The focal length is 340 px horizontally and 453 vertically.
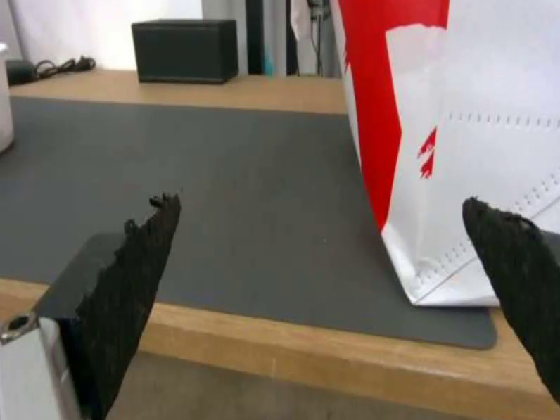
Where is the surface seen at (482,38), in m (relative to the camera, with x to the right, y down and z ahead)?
(0.111, -0.070, 0.181)

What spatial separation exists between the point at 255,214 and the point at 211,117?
28.0cm

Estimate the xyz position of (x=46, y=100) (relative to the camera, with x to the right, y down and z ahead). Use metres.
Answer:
(-0.448, -0.158, 0.671)

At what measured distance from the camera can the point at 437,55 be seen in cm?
19.1

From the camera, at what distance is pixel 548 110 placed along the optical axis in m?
0.182

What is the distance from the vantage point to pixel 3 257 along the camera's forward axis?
296 mm

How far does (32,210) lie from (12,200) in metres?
0.036

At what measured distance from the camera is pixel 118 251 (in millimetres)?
90

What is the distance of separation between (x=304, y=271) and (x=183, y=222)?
0.414 ft

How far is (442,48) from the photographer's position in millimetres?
189

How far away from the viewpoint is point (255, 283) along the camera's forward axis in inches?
10.08

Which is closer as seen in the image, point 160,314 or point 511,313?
point 511,313

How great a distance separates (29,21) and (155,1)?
385 mm

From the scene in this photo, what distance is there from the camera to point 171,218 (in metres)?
0.118

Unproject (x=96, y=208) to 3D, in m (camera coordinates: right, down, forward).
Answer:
(-0.183, -0.001, 0.349)

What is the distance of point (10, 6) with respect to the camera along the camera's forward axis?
937mm

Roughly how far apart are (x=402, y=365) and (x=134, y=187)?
0.307 meters

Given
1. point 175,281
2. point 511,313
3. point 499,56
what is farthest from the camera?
point 175,281

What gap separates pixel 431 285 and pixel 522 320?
141 mm

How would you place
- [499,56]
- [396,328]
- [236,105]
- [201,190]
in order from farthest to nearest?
[236,105] → [201,190] → [396,328] → [499,56]

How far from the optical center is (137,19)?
2.889ft

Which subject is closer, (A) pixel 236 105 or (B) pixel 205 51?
(A) pixel 236 105

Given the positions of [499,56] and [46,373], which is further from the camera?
[499,56]
